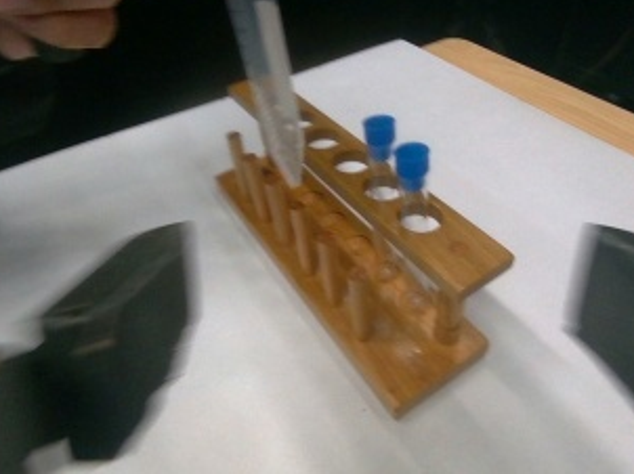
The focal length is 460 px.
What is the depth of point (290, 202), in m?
0.28
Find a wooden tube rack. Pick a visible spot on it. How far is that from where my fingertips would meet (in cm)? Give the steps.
Where the fingertips would meet: at (373, 248), depth ≈ 11.2 cm
Wooden tube rack: at (383, 277), depth ≈ 29.2 cm
Ahead = object depth − fingertip depth = 29.2 − 11.2 = 18.0 cm
Right of the fingertips ≈ 2.0 cm
Down from the fingertips ≈ 2.9 cm
Total distance = √(ahead² + right² + down²) = √(18.0² + 2.0² + 2.9²) = 18.3 cm
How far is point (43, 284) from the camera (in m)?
0.33
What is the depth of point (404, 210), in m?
0.23
